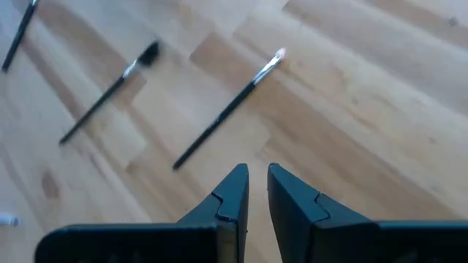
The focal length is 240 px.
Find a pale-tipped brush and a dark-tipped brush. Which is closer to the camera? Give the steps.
Pale-tipped brush: pixel (227, 109), depth ~ 21.3 cm
Dark-tipped brush: pixel (110, 90), depth ~ 25.4 cm
Compare the depths: 21.3 < 25.4
Answer: pale-tipped brush
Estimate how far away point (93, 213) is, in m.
0.226
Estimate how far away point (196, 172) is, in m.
0.207
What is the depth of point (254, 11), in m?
0.231
